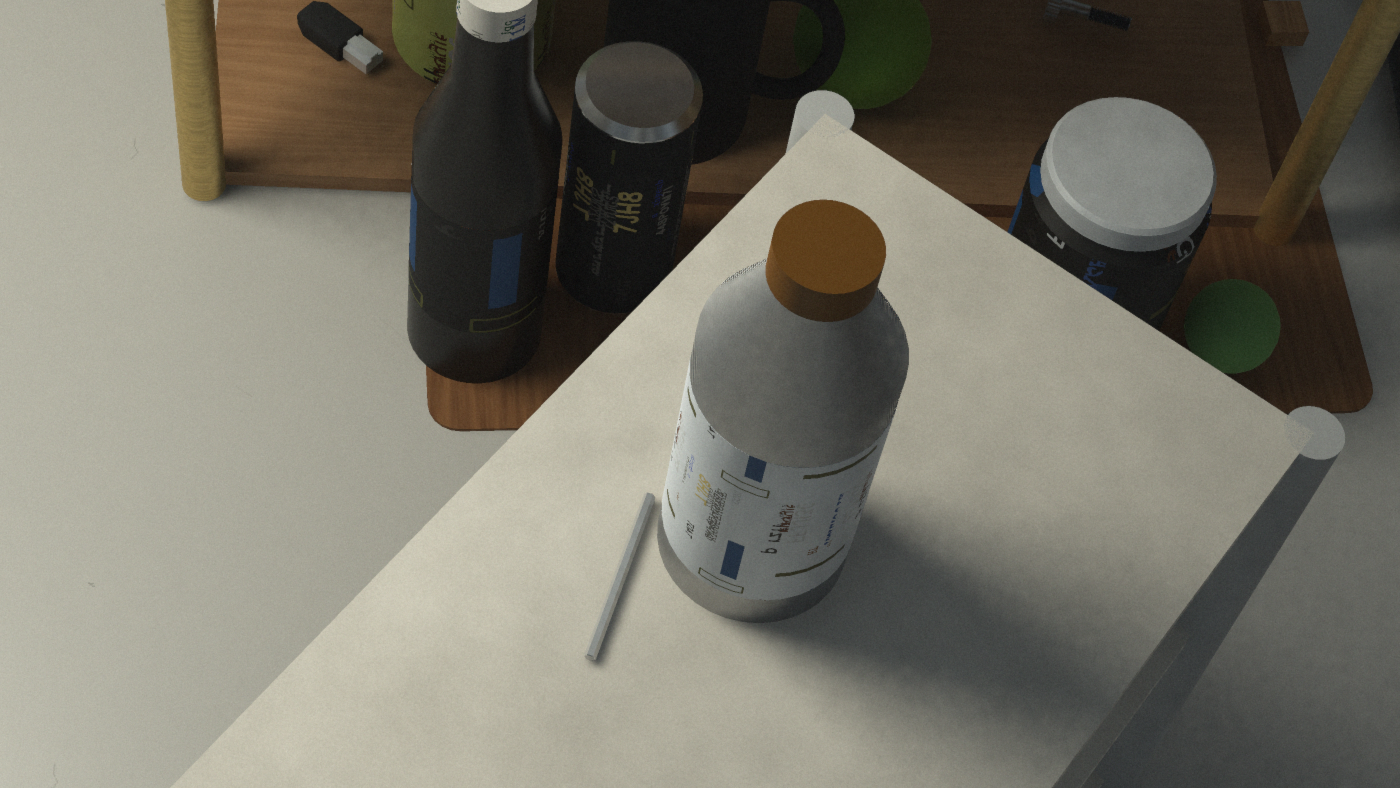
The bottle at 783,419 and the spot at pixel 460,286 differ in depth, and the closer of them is the bottle at 783,419.
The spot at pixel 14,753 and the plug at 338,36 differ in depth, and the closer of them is the spot at pixel 14,753.
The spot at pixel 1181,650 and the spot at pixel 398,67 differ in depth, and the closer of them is the spot at pixel 1181,650.
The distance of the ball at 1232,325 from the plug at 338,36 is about 43.1 centimetres.
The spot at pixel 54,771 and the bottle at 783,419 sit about 45.3 centimetres from each other.
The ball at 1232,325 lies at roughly 115.4 centimetres from the camera.
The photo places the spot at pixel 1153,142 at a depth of 108.1 centimetres.
